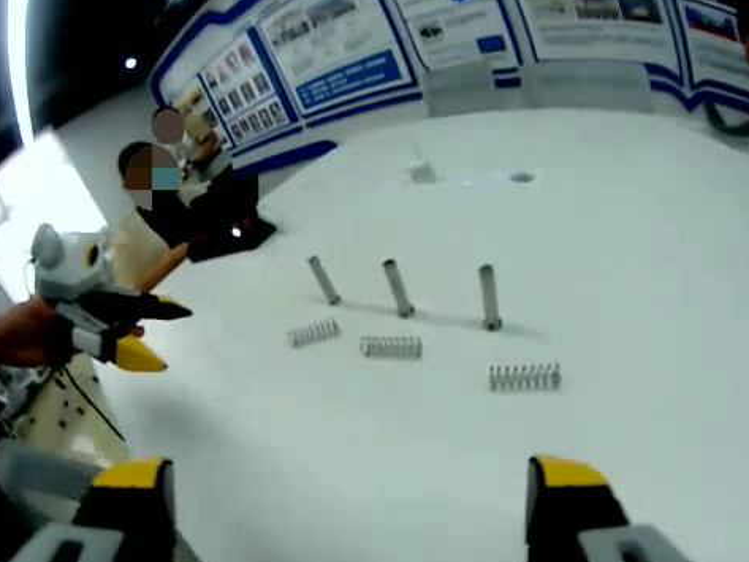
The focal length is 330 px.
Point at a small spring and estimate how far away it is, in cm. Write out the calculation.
Position in the image: (407, 349)
Opposite edges: (360, 347), (422, 347)
Size in pixels = 422 - 360 = 62 px
Real size: about 5.4 cm
Distance = focal length * real size / size in pixels = 330 * 5.4 / 62 = 28.7 cm
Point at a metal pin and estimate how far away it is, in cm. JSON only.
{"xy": [404, 309], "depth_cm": 30.1}
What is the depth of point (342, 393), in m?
0.264
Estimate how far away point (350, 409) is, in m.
0.249
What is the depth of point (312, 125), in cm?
260.9
